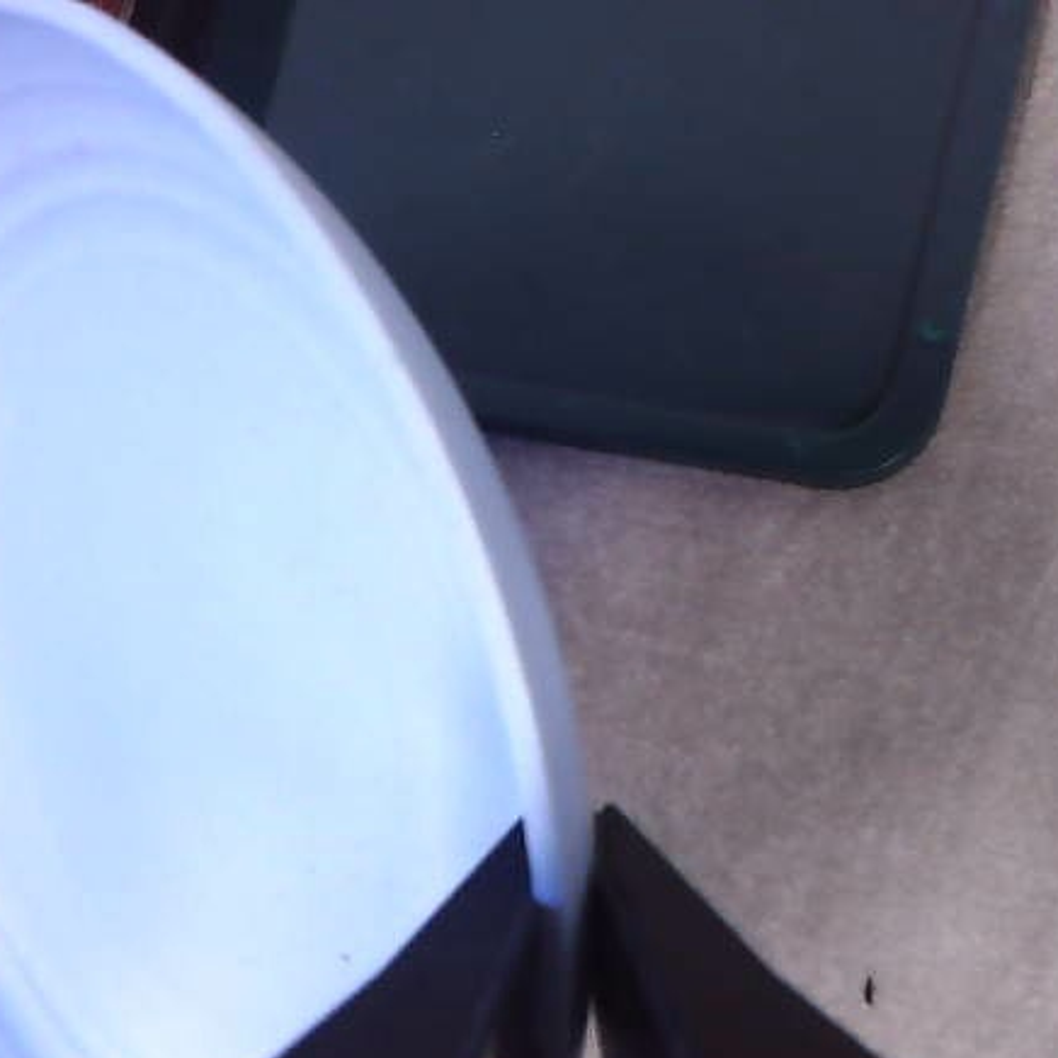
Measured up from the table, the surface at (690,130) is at 0mm.
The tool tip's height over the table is 144mm.
